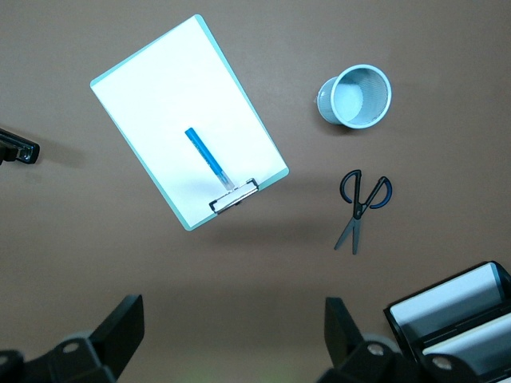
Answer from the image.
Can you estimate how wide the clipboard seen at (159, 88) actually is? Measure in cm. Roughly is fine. ~22 cm
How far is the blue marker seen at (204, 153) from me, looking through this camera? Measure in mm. ~538 mm
